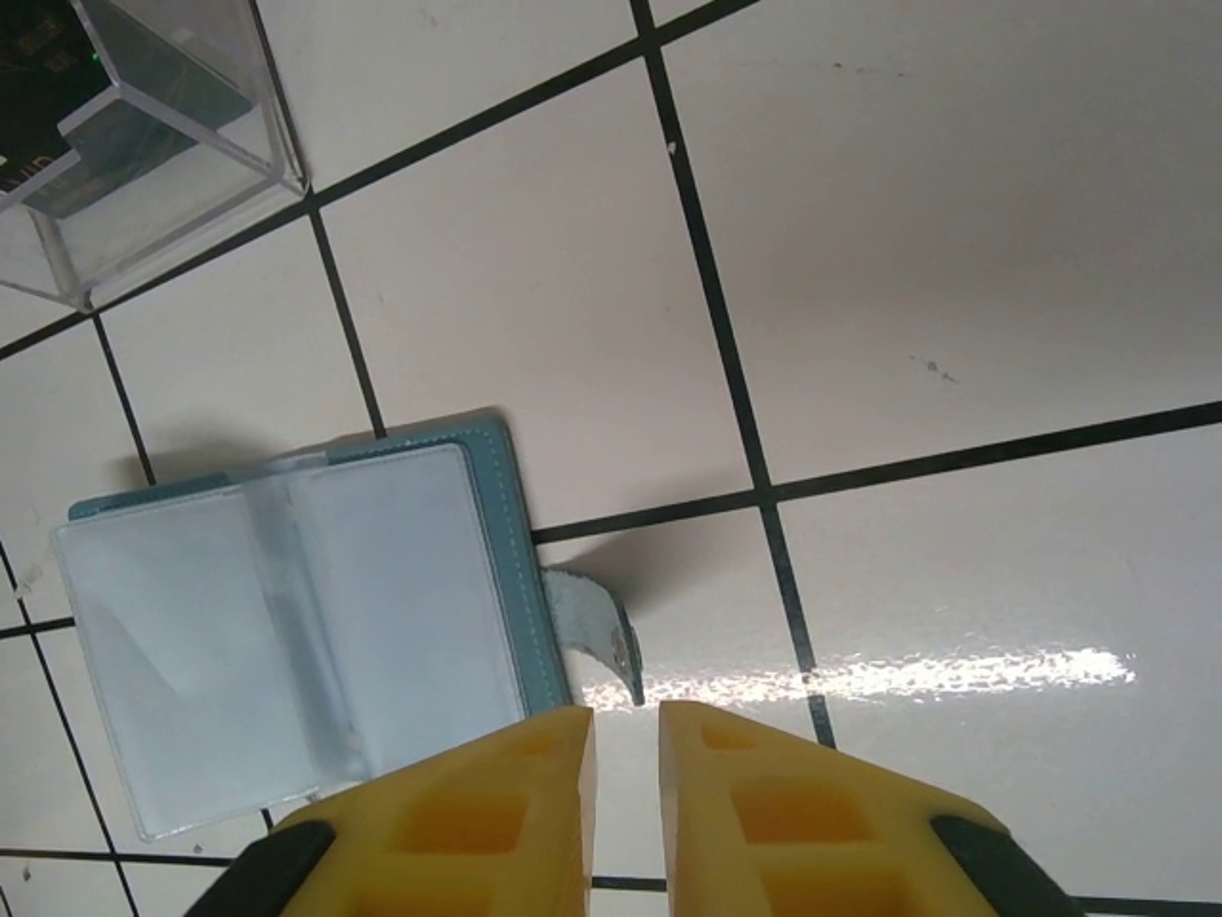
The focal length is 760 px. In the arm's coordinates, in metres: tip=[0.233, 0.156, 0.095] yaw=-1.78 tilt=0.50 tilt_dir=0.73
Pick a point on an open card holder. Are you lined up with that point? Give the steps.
Open card holder: at (289, 631)
Spot straight below the gripper: (776, 555)
Gap right in the picture ≈ -0.143 m
Gap up in the picture ≈ -0.035 m
Picture right, in the arm's axes = (cos(yaw), sin(yaw)) = (cos(-1.78), sin(-1.78)) = (-0.208, -0.978)
Picture up, in the arm's axes = (-sin(yaw), cos(yaw)) = (0.978, -0.208)
Move = gap right · picture right + gap up · picture up = -0.143 · (-0.208, -0.978) + (-0.035) · (0.978, -0.208) = (-0.004, 0.147) m
Target = tip + move = (0.233, 0.156) + (-0.004, 0.147) = (0.229, 0.303) m
Length of the move = √((-0.004)² + 0.147²) = 0.147 m
Lined up (within 0.02 m)? 0.147 ≥ 0.02, so no
